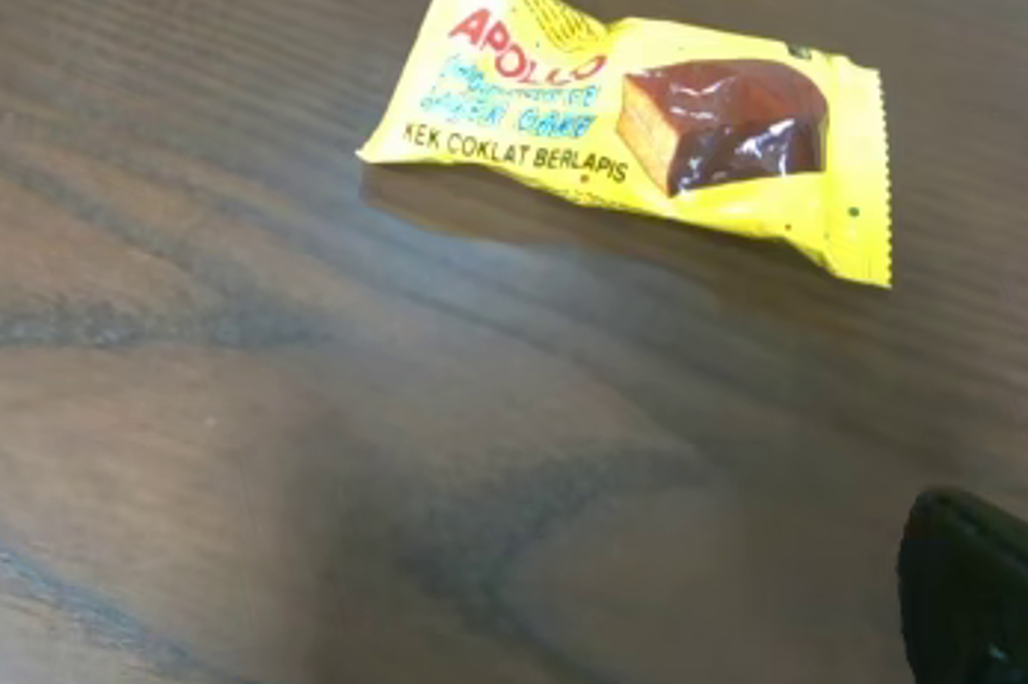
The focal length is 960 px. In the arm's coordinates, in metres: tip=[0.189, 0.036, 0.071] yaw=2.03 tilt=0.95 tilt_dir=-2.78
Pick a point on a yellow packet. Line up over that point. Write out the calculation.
Yellow packet: at (709, 128)
Spot straight below the gripper: (357, 646)
Offset right in the image ≈ 0.065 m
Offset up in the image ≈ 0.095 m
Image right, in the arm's axes = (cos(yaw), sin(yaw)) = (cos(2.03), sin(2.03)) = (-0.443, 0.896)
Image up, in the arm's axes = (-sin(yaw), cos(yaw)) = (-0.896, -0.443)
Move = offset right * image right + offset up * image up = 0.065 * (-0.443, 0.896) + 0.095 * (-0.896, -0.443) = (-0.114, 0.016) m
New position = tip + move = (0.189, 0.036) + (-0.114, 0.016) = (0.075, 0.052) m
Distance to move = sqrt((-0.114)^2 + 0.016^2) = 0.115 m
Lined up before the move (within 0.02 m)? 0.115 >= 0.02, so no
